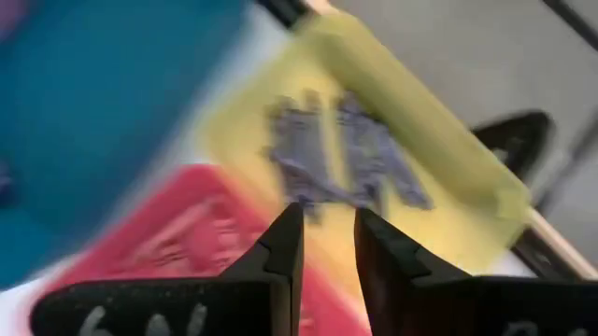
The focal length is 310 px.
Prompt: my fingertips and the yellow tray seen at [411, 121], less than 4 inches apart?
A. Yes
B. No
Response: B

